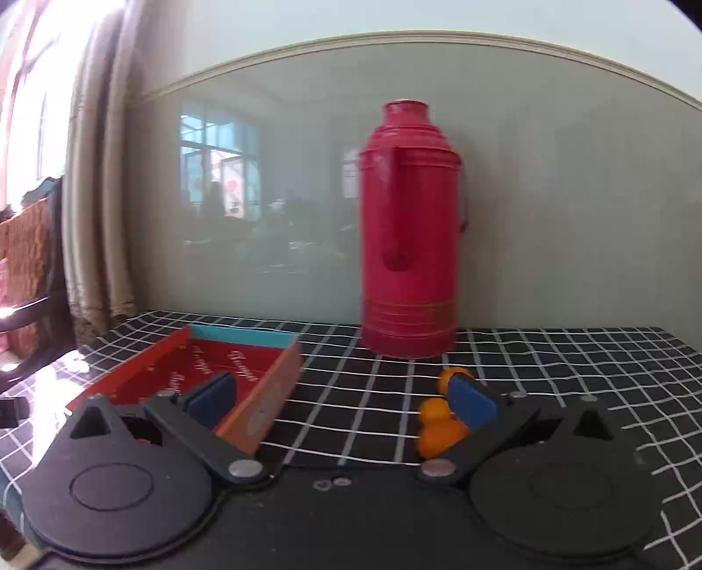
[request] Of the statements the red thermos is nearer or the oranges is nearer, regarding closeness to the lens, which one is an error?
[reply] The red thermos is nearer
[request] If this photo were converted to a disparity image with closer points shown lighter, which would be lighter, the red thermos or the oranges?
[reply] The oranges
